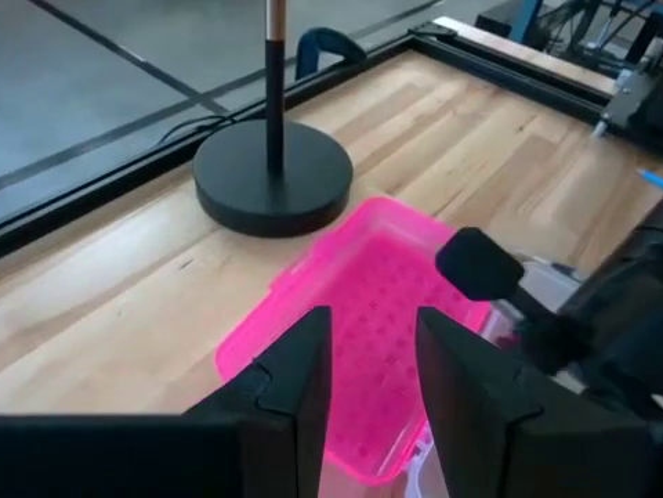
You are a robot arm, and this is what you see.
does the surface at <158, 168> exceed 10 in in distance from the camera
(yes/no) yes
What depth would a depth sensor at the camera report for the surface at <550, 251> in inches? 17.0
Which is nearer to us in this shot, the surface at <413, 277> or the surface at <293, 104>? surface at <413, 277>
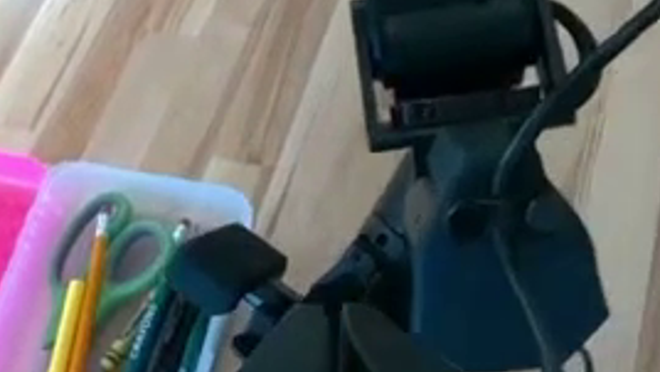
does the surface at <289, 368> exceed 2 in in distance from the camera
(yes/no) yes
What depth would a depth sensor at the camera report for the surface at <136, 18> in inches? 23.0
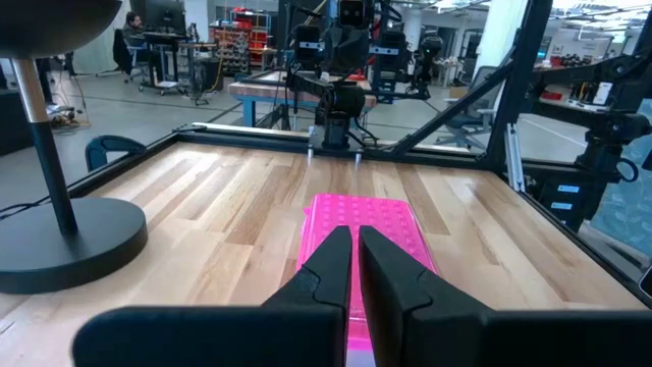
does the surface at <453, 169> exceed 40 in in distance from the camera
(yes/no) no
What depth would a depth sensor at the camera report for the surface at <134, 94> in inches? 188.5
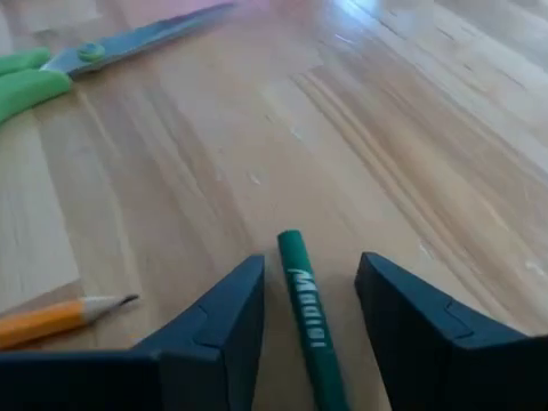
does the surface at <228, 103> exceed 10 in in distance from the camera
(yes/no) no
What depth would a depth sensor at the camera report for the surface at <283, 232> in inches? 4.4
